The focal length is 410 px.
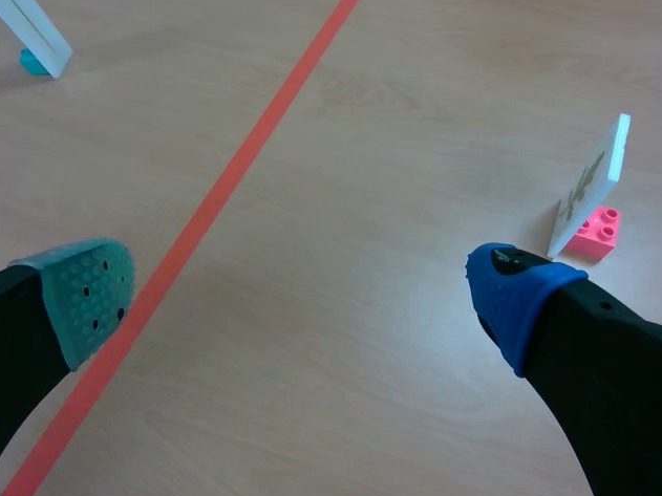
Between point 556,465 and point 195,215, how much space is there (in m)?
0.322

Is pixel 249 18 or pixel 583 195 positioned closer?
pixel 583 195

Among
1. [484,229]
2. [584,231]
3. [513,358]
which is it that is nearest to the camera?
[513,358]

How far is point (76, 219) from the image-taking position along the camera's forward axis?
36.2 cm

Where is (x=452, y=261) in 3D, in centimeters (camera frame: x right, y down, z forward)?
(9.4, 1.1, 31.5)

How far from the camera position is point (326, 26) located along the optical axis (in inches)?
18.24

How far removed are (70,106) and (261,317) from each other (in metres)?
0.326

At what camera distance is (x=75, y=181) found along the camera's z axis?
38.3 cm

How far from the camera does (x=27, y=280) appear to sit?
0.269 ft

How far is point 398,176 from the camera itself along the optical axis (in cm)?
35.8

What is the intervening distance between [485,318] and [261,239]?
0.255 m

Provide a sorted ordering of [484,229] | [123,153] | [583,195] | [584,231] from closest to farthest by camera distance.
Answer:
[583,195]
[584,231]
[484,229]
[123,153]

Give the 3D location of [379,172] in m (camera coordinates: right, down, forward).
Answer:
(0.043, -0.066, 0.361)

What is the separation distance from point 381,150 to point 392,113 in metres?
0.047

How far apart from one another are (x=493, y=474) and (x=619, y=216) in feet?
0.663

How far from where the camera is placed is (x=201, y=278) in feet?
1.071

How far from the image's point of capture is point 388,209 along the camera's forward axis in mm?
342

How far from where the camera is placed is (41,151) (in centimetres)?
40.6

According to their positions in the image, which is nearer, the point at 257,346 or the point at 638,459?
the point at 638,459

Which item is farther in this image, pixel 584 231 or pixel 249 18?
pixel 249 18

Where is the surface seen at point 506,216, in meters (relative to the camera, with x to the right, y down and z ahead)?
(0.143, -0.026, 0.330)

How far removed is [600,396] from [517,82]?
40.4 cm

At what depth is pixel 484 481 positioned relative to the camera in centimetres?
24.9
